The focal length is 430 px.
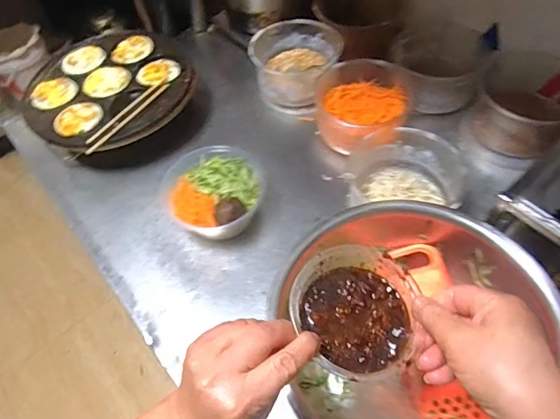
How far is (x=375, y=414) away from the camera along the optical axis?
0.510 meters

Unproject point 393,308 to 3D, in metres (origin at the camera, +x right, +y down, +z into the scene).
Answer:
(0.092, 0.081, 0.348)

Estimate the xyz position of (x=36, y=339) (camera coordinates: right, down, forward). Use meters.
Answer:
(-0.843, 0.450, 1.475)

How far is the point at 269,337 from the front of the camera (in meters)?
0.289

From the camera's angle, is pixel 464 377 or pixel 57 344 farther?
pixel 57 344

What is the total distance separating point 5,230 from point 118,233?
133.2 centimetres

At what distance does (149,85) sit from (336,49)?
0.365 meters

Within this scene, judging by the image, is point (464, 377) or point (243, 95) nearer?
point (464, 377)

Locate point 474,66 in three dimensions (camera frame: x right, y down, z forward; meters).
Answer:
(0.385, -0.283, 0.847)

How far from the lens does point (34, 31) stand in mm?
1767

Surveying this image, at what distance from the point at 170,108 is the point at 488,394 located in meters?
0.675

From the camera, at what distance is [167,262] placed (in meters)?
0.689

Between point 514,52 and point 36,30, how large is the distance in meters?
1.810

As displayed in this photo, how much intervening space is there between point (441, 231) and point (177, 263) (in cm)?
41.0

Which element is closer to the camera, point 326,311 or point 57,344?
point 326,311

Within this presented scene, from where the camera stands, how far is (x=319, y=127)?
810 millimetres

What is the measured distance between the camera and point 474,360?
0.259 m

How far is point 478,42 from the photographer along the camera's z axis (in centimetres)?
82.8

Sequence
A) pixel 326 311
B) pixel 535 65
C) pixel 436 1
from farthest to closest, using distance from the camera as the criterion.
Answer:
1. pixel 436 1
2. pixel 535 65
3. pixel 326 311

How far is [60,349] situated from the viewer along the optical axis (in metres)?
1.417

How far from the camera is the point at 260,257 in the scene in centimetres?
69.4

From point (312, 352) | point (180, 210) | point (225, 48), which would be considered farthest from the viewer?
point (225, 48)

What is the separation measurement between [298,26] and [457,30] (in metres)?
0.320
